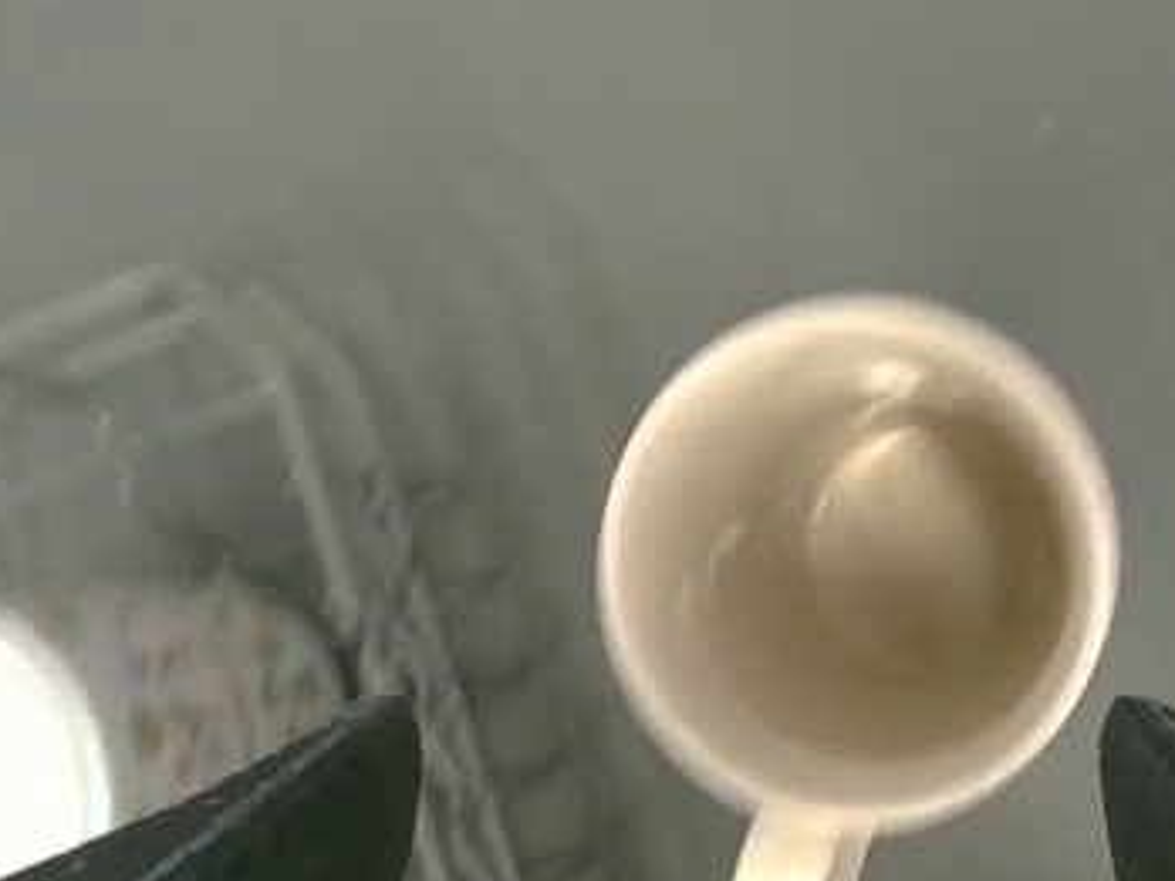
Ignore everything else; how wide is the cream mug? (Unit: mm) Answer: 96 mm
What distance is the cream mug from the camera at? (Unit: mm) Answer: 371 mm
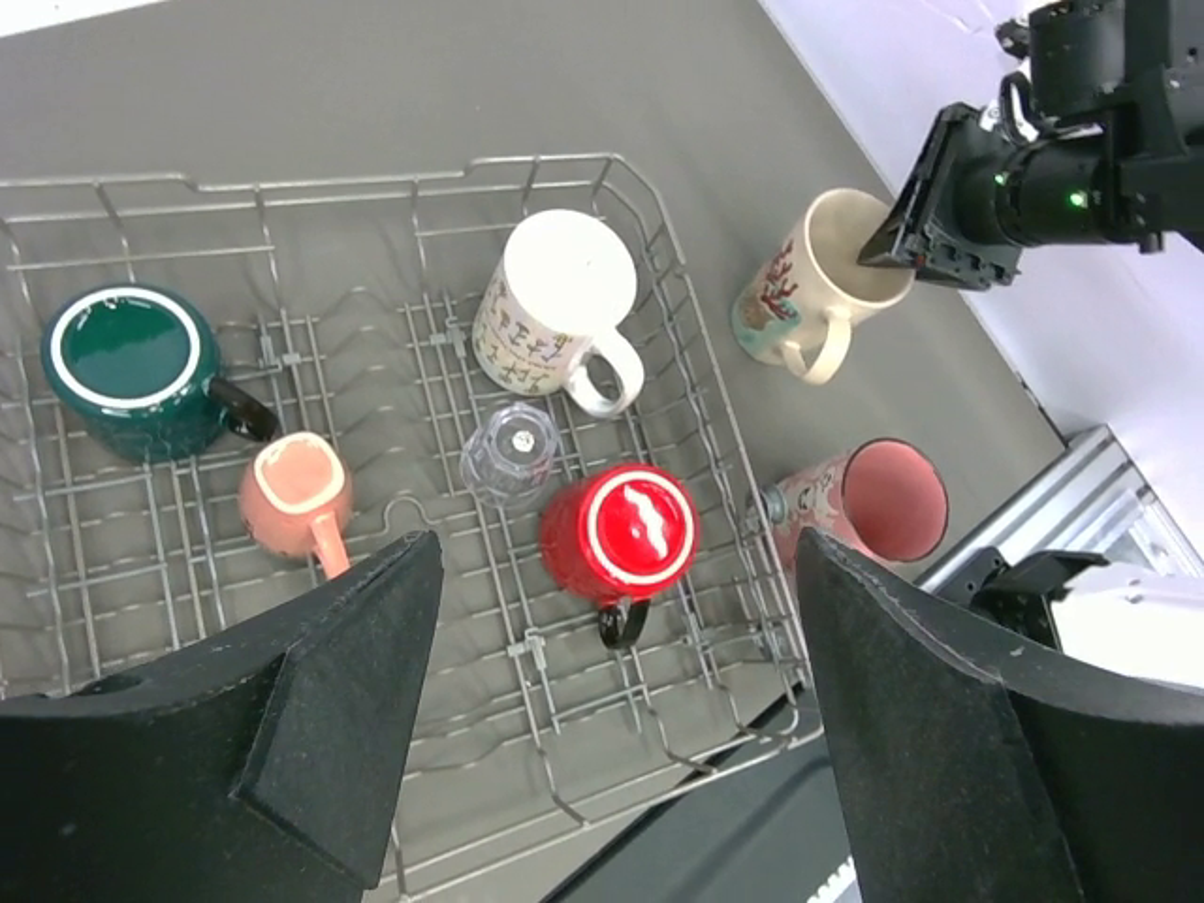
Ignore everything else; how wide is the dark teal cup near (130,360)? (Unit: mm) Answer: 83 mm
What distance is the small salmon cup near (294,493) from the camera at? (Unit: mm) Answer: 403 mm
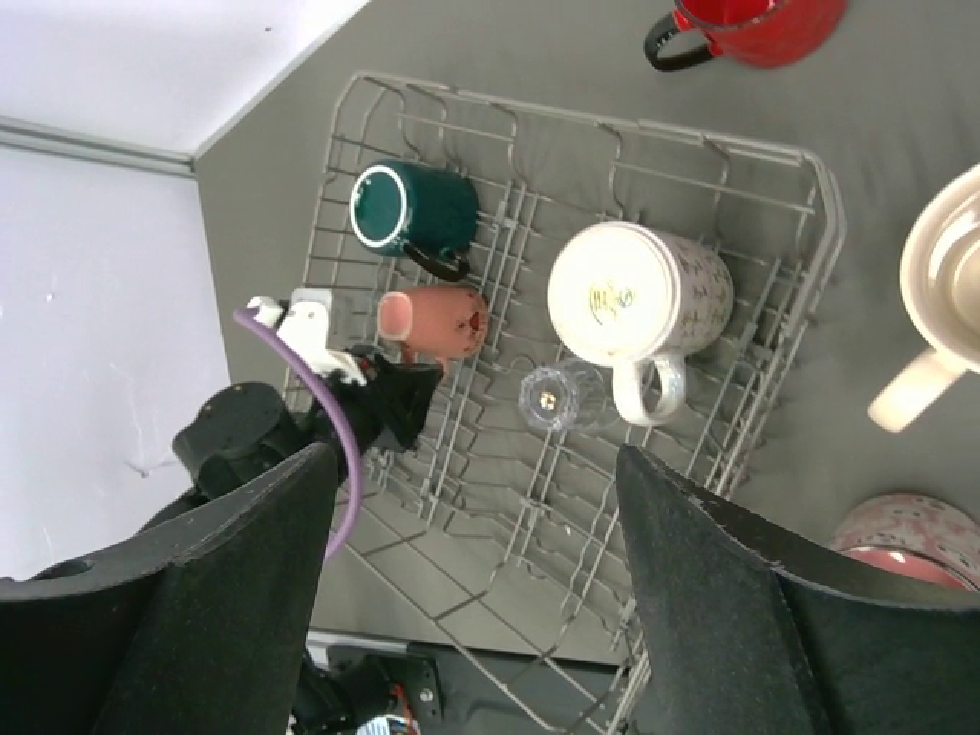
Ignore everything else; how wide is the dark teal mug? (Unit: mm) Answer: 82 mm
What distance is the dark teal mug from the camera at? (Unit: mm) Answer: 505 mm
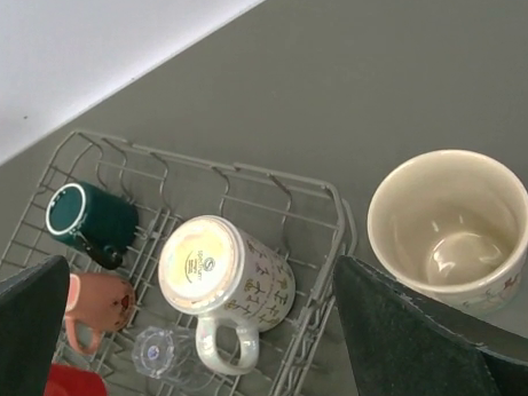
What distance is the counter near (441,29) from the camera at? (Unit: mm) Answer: 475 mm
